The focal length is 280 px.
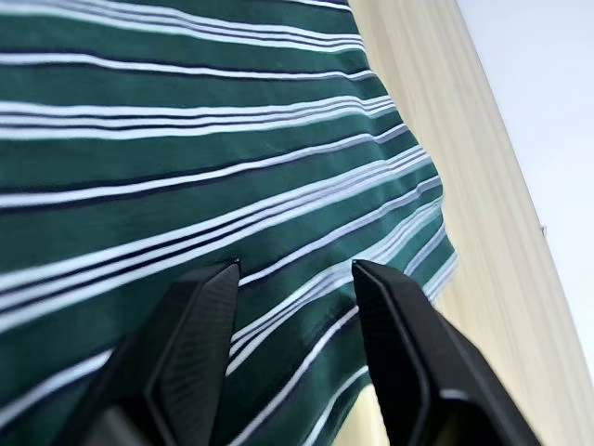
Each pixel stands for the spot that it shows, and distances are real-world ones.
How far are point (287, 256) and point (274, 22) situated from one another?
0.458ft

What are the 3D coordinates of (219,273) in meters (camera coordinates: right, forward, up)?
(-0.023, 0.084, -0.010)

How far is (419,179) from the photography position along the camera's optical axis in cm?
20.9

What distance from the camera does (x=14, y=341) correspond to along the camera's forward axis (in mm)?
69

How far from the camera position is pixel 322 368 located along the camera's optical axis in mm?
107

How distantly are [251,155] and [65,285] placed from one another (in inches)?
3.16

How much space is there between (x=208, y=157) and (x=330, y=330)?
0.277 ft

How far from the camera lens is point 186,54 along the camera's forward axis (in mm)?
126

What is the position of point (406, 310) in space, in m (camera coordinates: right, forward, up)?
(0.025, 0.064, -0.016)

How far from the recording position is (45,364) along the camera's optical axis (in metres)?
0.072

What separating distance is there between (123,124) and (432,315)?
0.382 feet

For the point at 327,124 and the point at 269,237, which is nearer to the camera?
the point at 269,237

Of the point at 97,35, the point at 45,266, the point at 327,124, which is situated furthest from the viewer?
the point at 327,124

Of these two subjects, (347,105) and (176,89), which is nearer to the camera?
(176,89)

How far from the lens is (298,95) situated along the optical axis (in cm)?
15.8

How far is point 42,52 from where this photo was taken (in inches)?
3.65

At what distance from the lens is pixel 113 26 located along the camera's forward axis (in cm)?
10.9

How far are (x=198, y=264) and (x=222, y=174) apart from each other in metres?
0.038

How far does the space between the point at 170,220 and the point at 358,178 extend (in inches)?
4.29

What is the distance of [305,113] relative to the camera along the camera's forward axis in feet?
0.515

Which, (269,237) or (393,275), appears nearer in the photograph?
(393,275)

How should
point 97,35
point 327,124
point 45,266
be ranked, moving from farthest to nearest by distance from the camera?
point 327,124 → point 97,35 → point 45,266

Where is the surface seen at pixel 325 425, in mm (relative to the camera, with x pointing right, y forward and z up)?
(10, 104, -68)
